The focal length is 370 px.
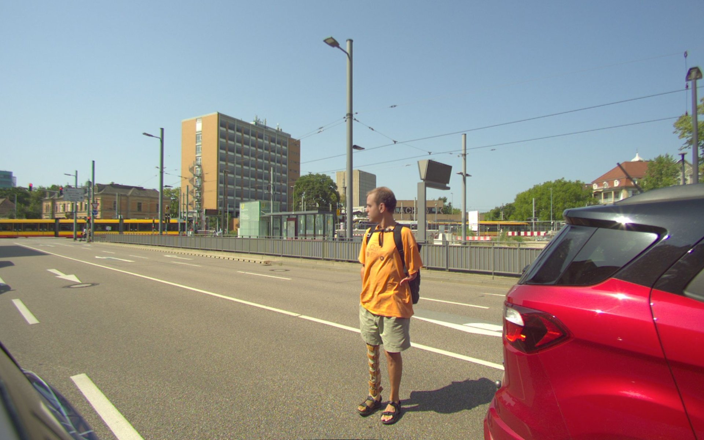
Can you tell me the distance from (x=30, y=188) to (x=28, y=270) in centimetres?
3531

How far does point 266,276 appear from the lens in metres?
12.2

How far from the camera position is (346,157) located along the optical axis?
14.5 m

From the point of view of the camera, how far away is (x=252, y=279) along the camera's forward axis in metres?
10.9

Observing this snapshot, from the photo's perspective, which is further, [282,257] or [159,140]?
[159,140]

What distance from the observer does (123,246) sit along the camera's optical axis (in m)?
33.0

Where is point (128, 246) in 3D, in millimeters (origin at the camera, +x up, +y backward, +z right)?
(-2412, -32121, -19179)

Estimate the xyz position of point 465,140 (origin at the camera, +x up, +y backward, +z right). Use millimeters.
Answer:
(4632, -22322, 7243)

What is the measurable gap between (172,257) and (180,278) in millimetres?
11505

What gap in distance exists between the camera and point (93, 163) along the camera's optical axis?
41956 millimetres

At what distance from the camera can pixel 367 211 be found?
281 cm

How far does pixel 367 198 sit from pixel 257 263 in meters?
15.5

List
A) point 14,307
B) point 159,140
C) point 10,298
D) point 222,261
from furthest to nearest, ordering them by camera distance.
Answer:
point 159,140 > point 222,261 > point 10,298 > point 14,307

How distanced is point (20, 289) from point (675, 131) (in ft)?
217

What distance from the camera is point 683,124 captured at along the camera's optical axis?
46.0 m

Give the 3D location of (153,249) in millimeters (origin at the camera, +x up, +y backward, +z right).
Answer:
(-2280, -27971, -14726)

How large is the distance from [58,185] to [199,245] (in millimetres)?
30769

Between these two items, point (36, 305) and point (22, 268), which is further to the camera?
point (22, 268)

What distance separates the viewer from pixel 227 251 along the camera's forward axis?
2064 cm

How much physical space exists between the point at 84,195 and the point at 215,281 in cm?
4331

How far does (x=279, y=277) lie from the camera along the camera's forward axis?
11.7 meters

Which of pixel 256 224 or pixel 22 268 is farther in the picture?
pixel 256 224

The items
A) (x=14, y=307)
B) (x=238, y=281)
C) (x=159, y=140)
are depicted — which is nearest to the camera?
(x=14, y=307)
